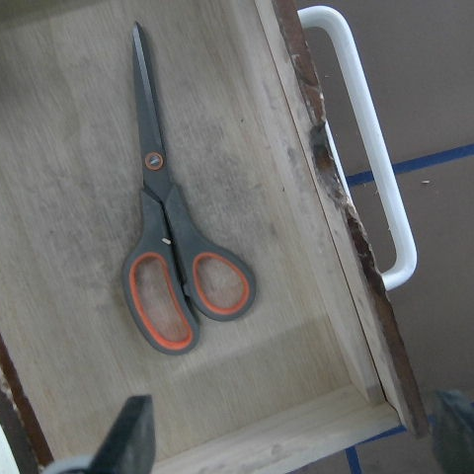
What is the depth gap between the gripper fingertips and the handle at (x=165, y=320), along the approach direction only? About 124 mm along the axis.
Give the lateral move that would center the gripper on the handle at (x=165, y=320). 69 mm left, roughly.
